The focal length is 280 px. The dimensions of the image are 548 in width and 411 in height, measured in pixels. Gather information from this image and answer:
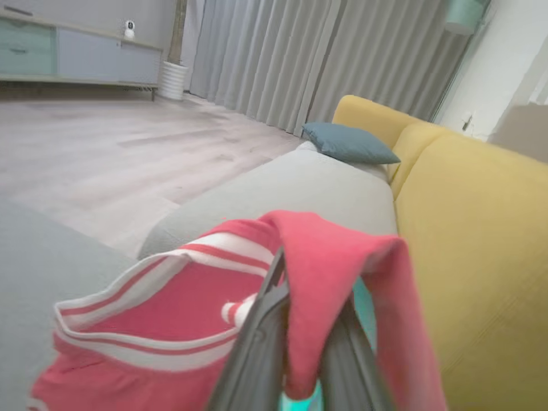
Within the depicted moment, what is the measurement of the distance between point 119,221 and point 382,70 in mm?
3157

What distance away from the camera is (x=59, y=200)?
3.668 ft

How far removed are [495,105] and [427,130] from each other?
399mm

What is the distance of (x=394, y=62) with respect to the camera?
3.099 m

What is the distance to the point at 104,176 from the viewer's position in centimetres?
138.0

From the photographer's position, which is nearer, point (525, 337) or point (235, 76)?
point (525, 337)

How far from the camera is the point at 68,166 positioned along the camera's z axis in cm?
136.1

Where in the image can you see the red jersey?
(161, 319)

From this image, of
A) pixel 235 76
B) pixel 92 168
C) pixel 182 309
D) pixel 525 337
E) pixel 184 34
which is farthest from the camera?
pixel 235 76

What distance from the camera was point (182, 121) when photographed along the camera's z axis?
2.615 m

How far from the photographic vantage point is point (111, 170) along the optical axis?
143.6cm

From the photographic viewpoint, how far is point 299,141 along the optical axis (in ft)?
11.182

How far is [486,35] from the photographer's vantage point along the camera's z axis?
2284 mm

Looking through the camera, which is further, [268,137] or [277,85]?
[277,85]

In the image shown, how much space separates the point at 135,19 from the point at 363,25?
230.1 cm

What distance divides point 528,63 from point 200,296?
185.1 centimetres

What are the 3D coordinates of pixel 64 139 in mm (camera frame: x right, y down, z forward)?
(-1119, -351, 1611)

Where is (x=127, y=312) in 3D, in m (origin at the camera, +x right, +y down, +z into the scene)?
(-0.067, 0.049, 0.130)
